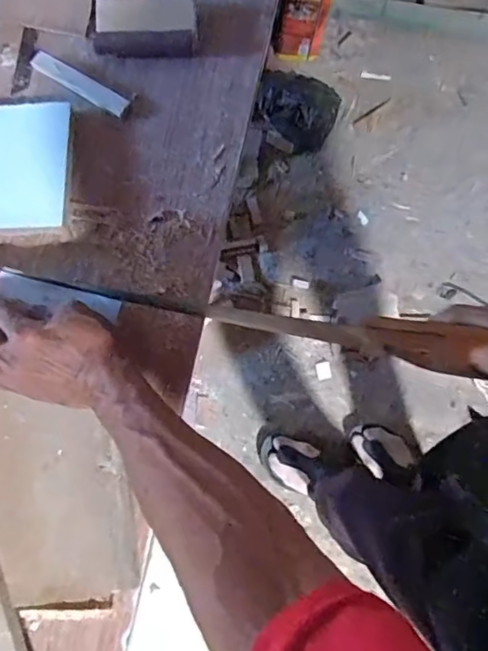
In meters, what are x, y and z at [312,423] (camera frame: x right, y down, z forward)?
(0.151, 0.216, 1.216)

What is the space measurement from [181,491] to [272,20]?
0.460 meters

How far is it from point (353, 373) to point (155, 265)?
0.848 m

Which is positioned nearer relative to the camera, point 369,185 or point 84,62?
point 84,62

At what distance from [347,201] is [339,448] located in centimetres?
57.9

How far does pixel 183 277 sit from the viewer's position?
1.613 ft

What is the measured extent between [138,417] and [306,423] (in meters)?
0.898

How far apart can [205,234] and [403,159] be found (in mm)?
998

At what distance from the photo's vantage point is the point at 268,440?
1.192 meters

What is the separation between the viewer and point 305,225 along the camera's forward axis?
1.279 metres

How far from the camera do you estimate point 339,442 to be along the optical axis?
1.192 metres

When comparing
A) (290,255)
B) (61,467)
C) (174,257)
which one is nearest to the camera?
(61,467)

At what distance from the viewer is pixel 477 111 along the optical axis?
53.59 inches

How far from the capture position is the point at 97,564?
0.433 m

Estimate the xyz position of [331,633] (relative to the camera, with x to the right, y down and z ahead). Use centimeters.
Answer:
(3.5, 12.3, 22.2)

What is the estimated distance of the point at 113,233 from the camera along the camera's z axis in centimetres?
49.7

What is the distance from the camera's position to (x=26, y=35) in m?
0.530

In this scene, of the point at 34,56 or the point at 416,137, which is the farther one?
the point at 416,137

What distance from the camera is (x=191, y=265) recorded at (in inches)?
19.44

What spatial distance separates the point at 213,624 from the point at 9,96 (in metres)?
0.512

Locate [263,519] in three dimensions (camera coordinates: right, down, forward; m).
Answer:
(0.010, 0.102, 0.290)

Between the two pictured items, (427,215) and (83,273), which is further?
(427,215)

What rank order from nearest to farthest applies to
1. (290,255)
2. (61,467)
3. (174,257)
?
(61,467), (174,257), (290,255)
